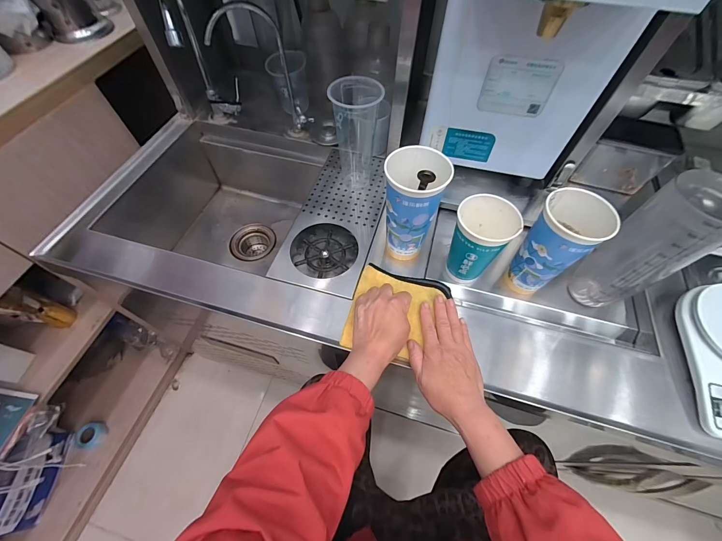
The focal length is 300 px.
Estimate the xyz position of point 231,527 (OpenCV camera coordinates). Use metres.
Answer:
(-0.092, 0.183, 0.216)

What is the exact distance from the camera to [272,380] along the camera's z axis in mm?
1101

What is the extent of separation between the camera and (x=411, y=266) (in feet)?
1.711

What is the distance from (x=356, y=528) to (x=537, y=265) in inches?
16.86

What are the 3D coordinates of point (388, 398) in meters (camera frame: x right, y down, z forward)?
(0.093, 0.437, 1.036)

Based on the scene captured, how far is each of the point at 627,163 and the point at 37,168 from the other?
3.843ft

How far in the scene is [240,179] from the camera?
33.29 inches

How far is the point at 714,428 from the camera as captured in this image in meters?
0.371

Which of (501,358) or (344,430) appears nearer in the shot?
(344,430)

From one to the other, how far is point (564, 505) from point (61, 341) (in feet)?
3.471

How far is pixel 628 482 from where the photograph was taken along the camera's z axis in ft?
1.884

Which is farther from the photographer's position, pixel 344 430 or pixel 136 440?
pixel 136 440

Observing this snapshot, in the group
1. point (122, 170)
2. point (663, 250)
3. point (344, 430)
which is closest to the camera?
point (344, 430)

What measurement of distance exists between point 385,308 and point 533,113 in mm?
391

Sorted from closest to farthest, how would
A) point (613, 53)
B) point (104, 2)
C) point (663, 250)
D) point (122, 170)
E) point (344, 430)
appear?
point (344, 430) < point (663, 250) < point (613, 53) < point (122, 170) < point (104, 2)

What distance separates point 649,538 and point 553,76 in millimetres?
1323

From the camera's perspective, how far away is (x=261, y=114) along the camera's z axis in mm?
719

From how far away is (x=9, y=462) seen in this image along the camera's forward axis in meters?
0.652

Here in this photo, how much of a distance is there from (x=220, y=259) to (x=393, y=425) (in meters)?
0.761

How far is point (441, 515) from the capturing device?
427 mm

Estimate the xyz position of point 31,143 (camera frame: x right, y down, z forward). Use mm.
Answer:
(-597, -230, 550)

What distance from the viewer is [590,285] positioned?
0.482 meters

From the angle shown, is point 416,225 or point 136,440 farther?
point 136,440
